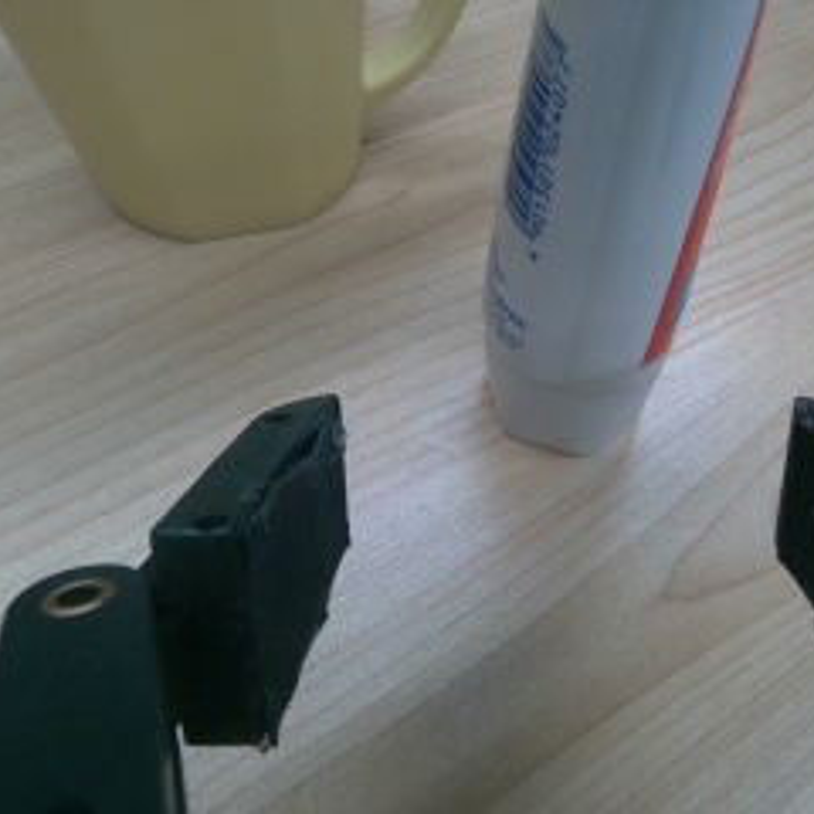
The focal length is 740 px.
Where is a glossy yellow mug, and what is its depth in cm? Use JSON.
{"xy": [208, 93], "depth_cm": 15.5}
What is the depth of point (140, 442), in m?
0.15
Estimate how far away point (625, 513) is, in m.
0.15
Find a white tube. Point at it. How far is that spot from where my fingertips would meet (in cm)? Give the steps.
Where the fingertips would meet: at (558, 456), depth ≈ 11.4 cm
White tube: at (635, 66), depth ≈ 9.3 cm
Forward = object depth − fingertip depth = 9.3 − 11.4 = -2.1 cm
Right of the fingertips ≈ 0.8 cm
Down from the fingertips ≈ -5.1 cm
Distance = √(forward² + right² + down²) = √((-2.1)² + 0.8² + (-5.1)²) = 5.6 cm
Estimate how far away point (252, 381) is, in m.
0.17
